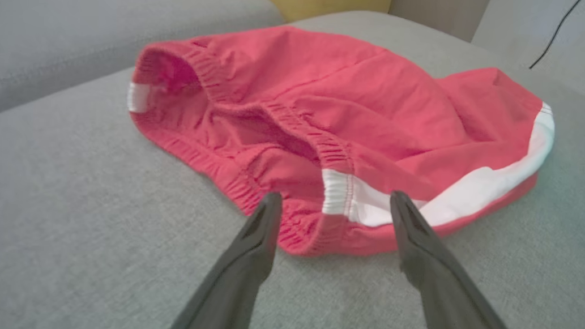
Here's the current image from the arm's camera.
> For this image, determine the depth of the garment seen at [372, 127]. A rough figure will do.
Looks like 0.19 m.
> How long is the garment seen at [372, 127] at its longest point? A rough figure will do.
Looks like 0.28 m.
